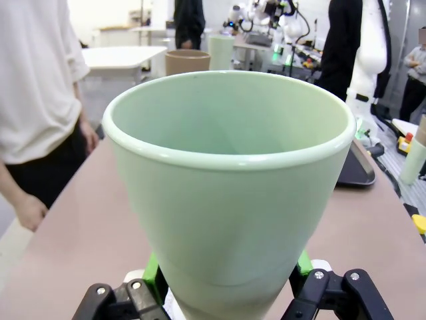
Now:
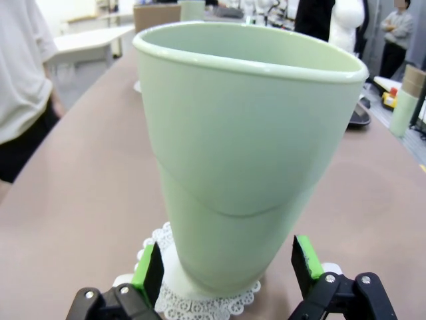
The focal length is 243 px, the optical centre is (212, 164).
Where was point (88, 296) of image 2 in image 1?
on the gripper
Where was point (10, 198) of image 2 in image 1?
[43, 226]
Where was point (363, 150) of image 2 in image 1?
[361, 212]
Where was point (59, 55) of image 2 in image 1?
[89, 71]
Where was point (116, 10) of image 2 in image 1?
[148, 23]
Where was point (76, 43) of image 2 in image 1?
[106, 59]
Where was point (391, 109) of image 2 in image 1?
[405, 154]
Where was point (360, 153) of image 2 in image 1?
[358, 215]
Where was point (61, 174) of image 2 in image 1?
[90, 212]
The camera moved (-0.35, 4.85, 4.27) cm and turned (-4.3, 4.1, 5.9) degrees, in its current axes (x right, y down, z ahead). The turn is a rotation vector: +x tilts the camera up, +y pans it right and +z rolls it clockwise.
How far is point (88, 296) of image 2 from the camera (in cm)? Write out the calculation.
In image 1: it moves with the camera, so can't triangulate
Depth: about 8.0 cm
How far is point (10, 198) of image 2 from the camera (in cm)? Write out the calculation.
In image 1: (43, 226)
Lens distortion: too large to triangulate
Depth: about 21.0 cm
